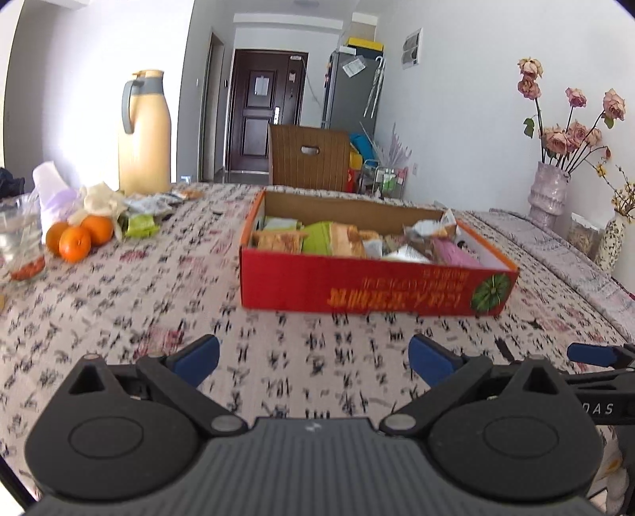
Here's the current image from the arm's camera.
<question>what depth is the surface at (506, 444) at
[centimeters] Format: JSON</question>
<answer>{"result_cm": 4.4}</answer>
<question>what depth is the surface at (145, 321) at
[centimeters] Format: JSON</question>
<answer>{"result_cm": 25.2}</answer>
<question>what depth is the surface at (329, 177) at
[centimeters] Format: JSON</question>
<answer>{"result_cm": 132.3}</answer>
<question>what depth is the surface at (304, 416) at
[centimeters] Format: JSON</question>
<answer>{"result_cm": 19.1}</answer>
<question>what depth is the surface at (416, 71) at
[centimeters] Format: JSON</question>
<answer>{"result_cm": 188.5}</answer>
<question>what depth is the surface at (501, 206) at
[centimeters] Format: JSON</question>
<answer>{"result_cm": 112.0}</answer>
